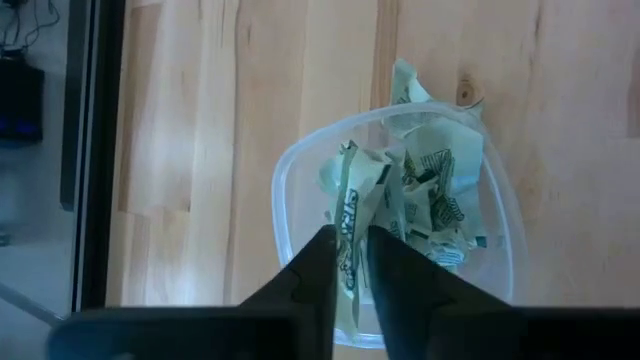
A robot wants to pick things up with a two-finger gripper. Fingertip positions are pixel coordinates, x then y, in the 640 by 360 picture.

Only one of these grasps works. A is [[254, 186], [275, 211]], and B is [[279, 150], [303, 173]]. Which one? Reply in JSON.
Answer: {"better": "B", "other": "slips"}

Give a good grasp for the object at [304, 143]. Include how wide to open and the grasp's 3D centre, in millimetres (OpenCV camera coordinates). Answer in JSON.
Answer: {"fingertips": [[277, 142], [311, 176]], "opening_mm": 32, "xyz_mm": [-17, -14, 193]}

